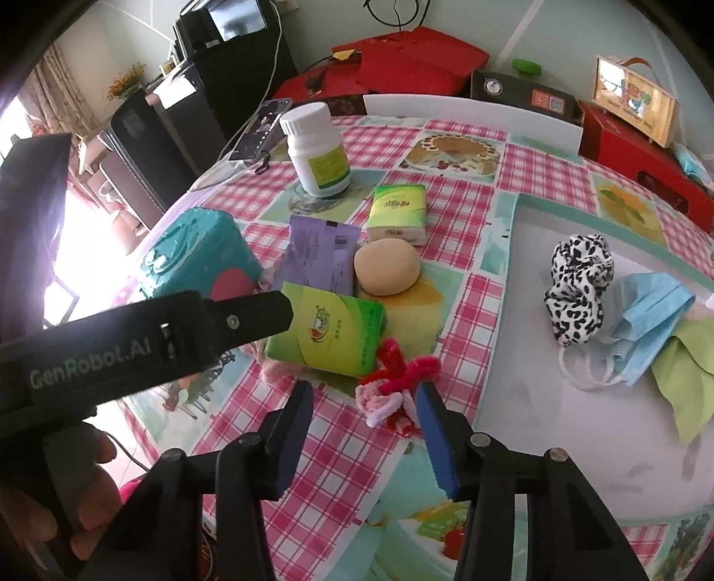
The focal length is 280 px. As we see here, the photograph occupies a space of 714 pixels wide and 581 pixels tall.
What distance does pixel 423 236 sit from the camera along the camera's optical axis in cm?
20.8

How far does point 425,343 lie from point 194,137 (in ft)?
3.19

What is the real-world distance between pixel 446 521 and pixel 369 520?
4.4 cm

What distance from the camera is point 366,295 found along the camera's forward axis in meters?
0.20

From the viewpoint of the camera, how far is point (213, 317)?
88 millimetres

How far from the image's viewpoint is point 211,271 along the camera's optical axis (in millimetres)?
162

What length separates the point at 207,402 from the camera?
184 millimetres

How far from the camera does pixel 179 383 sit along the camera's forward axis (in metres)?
0.20

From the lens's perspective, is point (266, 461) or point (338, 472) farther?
point (338, 472)

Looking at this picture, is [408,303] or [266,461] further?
[408,303]

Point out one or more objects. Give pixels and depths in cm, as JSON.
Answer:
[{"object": "checked tablecloth", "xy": [527, 165], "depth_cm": 25.7}]

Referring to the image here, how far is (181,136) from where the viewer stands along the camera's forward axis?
2.105ft

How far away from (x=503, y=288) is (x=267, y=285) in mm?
175

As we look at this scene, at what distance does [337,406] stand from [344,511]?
68 millimetres

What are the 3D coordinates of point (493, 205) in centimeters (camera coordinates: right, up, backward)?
(12.8, 10.6, -23.0)

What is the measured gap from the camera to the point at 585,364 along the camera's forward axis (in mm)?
136

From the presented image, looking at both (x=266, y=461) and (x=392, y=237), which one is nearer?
(x=266, y=461)

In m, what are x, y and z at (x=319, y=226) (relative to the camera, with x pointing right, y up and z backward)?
(-0.036, 0.075, -0.224)
